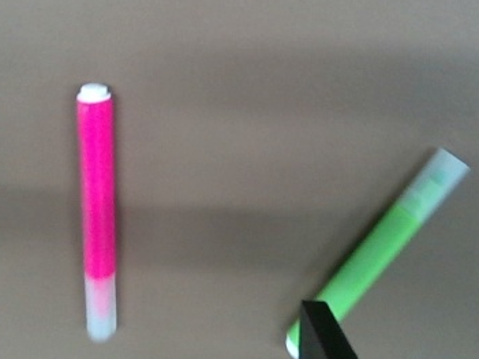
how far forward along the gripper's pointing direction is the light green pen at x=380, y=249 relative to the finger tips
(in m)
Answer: 0.097
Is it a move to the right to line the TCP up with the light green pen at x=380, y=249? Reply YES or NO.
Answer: YES
